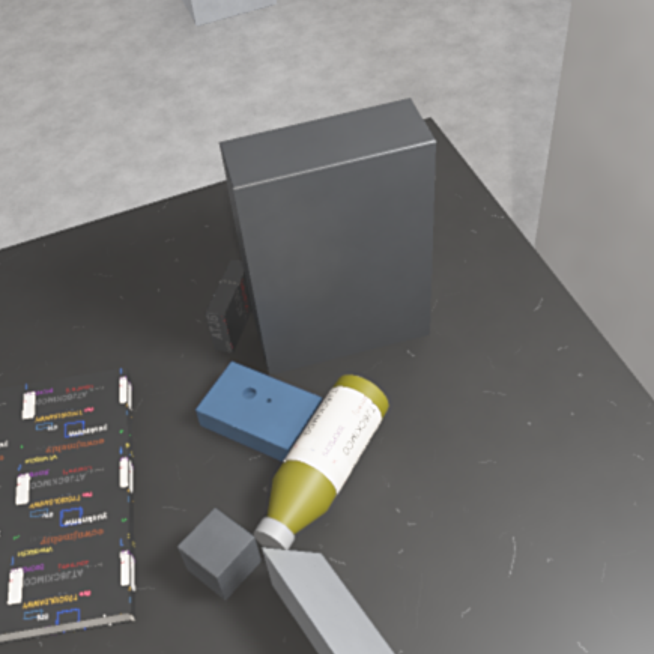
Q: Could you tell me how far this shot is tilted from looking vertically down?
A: 41 deg
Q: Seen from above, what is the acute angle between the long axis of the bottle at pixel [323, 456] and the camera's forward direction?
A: 33 deg
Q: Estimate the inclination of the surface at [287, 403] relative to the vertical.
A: 90 deg
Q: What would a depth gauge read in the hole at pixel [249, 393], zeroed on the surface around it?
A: 0.3 in
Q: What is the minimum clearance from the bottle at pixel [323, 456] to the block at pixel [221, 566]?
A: 0.2 in
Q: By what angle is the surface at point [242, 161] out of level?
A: 0 deg
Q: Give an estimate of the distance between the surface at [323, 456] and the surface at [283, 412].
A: 3.0 in
